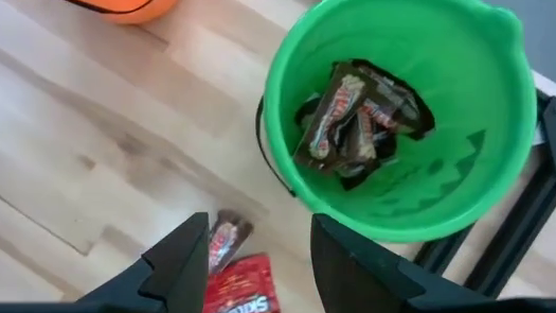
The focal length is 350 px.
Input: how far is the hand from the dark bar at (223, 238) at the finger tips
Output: That's about 22.2 centimeters.
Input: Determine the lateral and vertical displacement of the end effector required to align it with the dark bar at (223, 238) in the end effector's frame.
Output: To line the gripper up with the dark bar at (223, 238) in its own frame, it should move 2.2 centimeters to the left and 11.5 centimeters down.
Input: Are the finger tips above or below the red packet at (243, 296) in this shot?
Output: The finger tips appear above the red packet at (243, 296) in the shot.
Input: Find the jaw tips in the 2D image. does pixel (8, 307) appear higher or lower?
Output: In the 2D image, pixel (8, 307) appears lower than the jaw tips.
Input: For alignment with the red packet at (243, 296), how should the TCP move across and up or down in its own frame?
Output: The gripper should go 0.4 centimeters to the left and 17.6 centimeters down.
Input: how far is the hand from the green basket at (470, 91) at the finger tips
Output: That's about 22.5 centimeters.
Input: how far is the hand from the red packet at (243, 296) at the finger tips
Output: That's about 25.1 centimeters.
